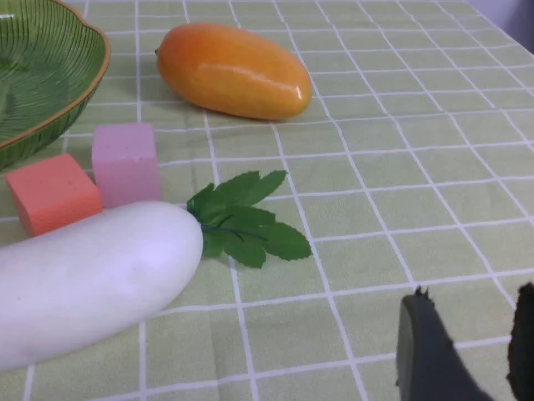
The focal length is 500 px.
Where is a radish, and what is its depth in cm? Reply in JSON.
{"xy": [54, 287], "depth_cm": 20.0}
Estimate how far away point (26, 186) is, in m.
0.259
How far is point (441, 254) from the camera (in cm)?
29.6
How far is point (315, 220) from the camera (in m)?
0.308
